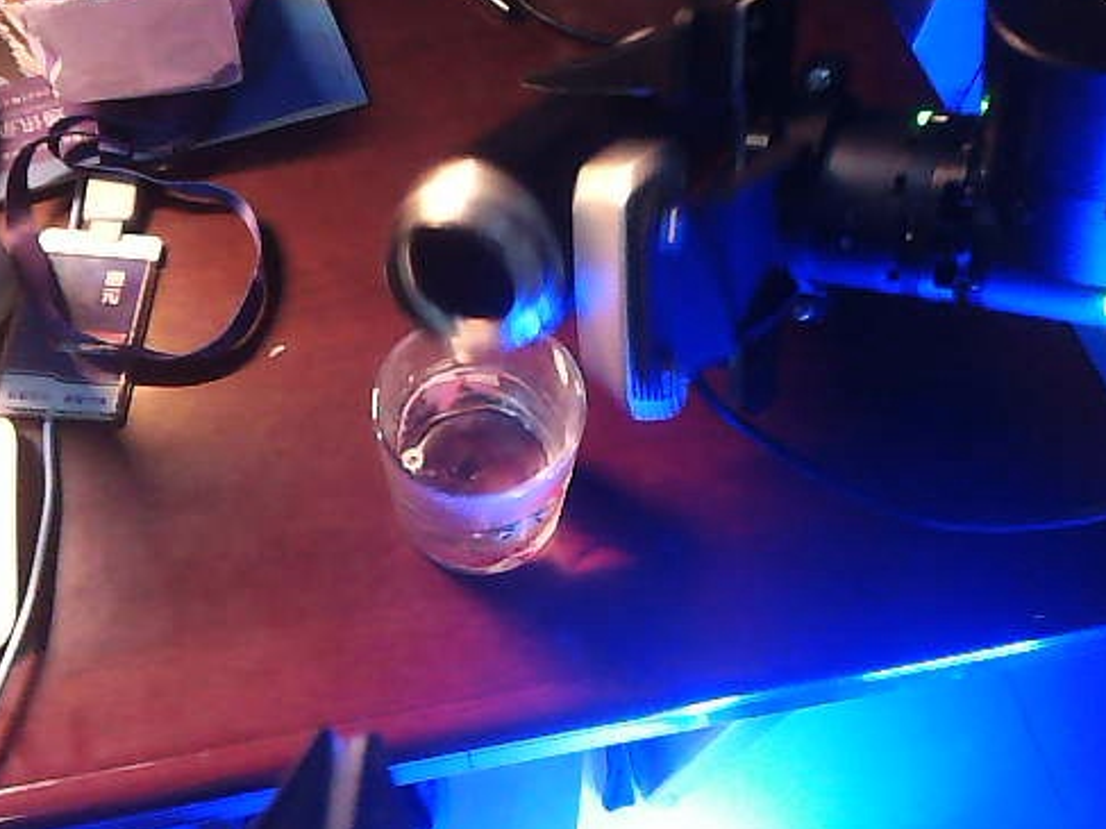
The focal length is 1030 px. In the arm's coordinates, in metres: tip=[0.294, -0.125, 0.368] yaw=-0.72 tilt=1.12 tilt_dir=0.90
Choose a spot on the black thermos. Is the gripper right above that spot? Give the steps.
Black thermos: pixel (484, 244)
Spot straight below the gripper: below the image
Gap right in the image ≈ 0.008 m
Gap up in the image ≈ 0.169 m
Image right, in the arm's axes = (cos(yaw), sin(yaw)) = (cos(-0.72), sin(-0.72)) = (0.752, -0.659)
Image up, in the arm's axes = (-sin(yaw), cos(yaw)) = (0.659, 0.752)
Move = gap right × image right + gap up × image up = 0.008 × (0.752, -0.659) + 0.169 × (0.659, 0.752) = (0.117, 0.122) m
New position = tip + move = (0.294, -0.125) + (0.117, 0.122) = (0.411, -0.003) m
Distance to move = √(0.117² + 0.122²) = 0.169 m
Lined up (within 0.02 m)? 0.169 ≥ 0.02, so no
